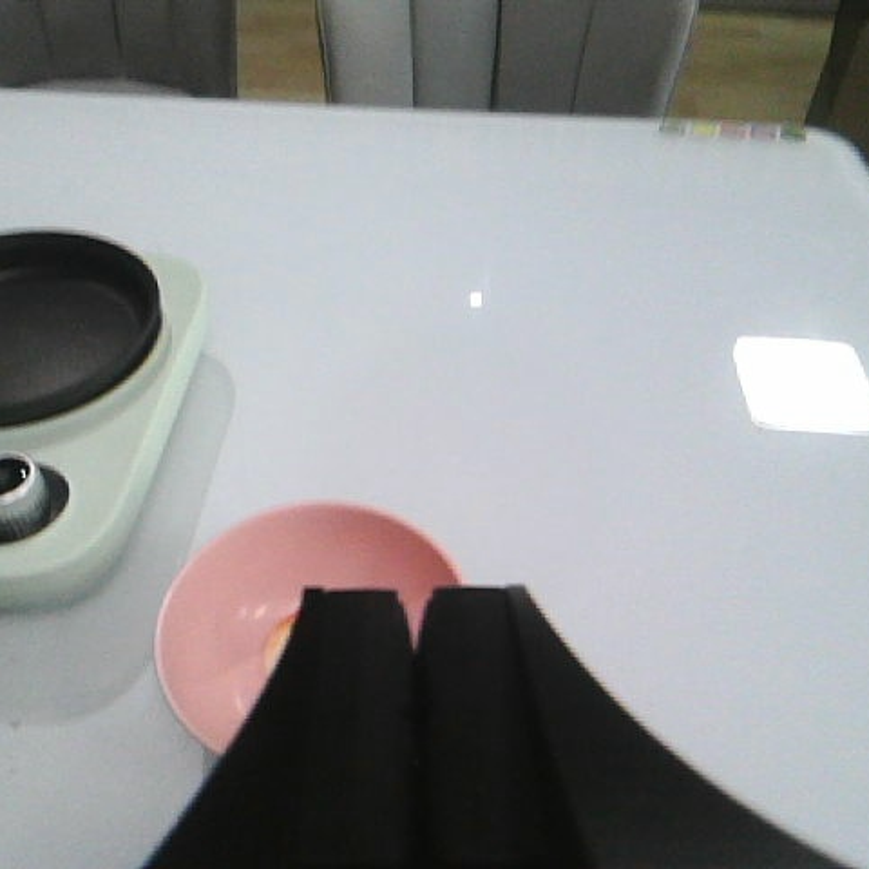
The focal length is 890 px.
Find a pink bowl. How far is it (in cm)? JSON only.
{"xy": [232, 601], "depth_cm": 42.1}
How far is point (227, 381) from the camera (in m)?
0.58
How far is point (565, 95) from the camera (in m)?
1.26
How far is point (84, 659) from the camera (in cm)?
43.5
